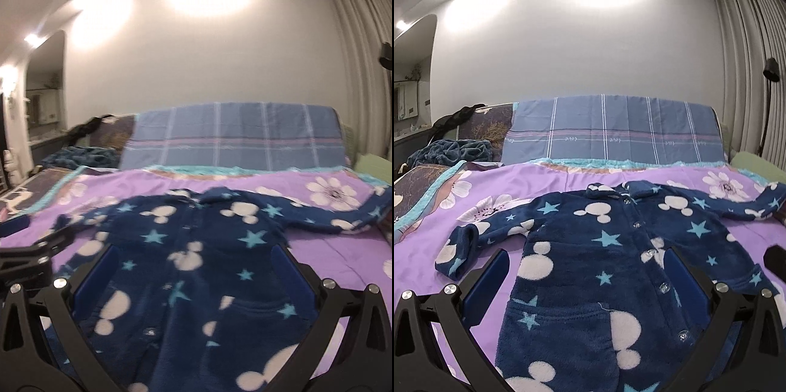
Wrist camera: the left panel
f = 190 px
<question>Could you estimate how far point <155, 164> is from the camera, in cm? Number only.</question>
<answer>105</answer>
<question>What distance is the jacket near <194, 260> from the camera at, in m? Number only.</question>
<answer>0.31</answer>
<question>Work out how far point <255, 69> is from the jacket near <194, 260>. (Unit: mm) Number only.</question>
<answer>1372</answer>
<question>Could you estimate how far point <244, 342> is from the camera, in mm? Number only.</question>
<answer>164</answer>
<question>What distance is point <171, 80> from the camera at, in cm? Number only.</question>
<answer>123</answer>
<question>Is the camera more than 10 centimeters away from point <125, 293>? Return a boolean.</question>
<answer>True</answer>
